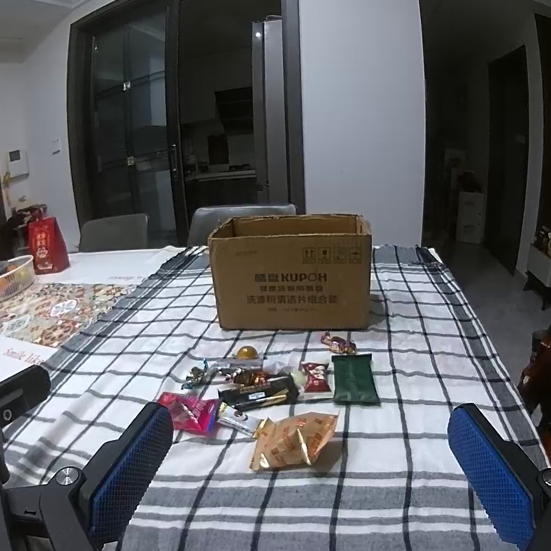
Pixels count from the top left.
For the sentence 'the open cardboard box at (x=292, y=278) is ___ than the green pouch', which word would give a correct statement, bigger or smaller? Bigger.
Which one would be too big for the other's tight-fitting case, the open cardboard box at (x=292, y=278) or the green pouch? The open cardboard box.
